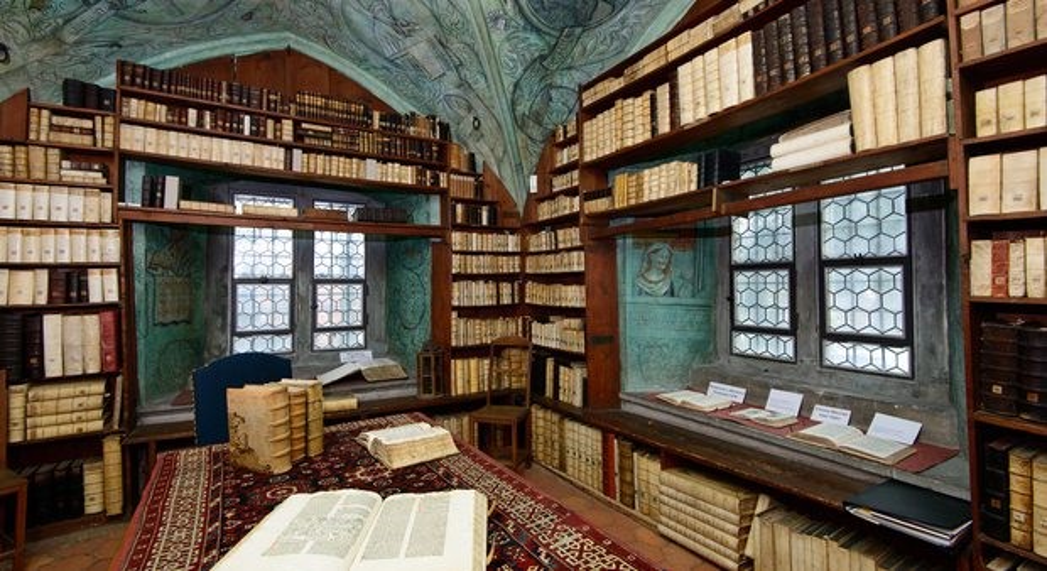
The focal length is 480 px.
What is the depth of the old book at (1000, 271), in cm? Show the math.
Endpoints: (1000, 238), (1000, 298)
Real size ≈ 23.2 cm
Size in the image = 298 − 238 = 60 px
Distance = focal length × real size / size in the image = 480 × 23.2 / 60 = 185.6 cm
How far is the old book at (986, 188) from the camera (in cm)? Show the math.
Endpoints: (984, 155), (984, 215)
Real size ≈ 23.6 cm
Size in the image = 215 − 155 = 60 px
Distance = focal length × real size / size in the image = 480 × 23.6 / 60 = 188.8 cm
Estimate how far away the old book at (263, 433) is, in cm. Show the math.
Endpoints: (260, 385), (260, 472)
Real size ≈ 34.1 cm
Size in the image = 472 − 385 = 87 px
Distance = focal length × real size / size in the image = 480 × 34.1 / 87 = 188.1 cm
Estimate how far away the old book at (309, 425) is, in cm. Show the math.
Endpoints: (300, 379), (313, 456)
Real size ≈ 34.2 cm
Size in the image = √((313 − 300)² + (456 − 379)²) = 78 px
Distance = focal length × real size / size in the image = 480 × 34.2 / 78 = 210.5 cm
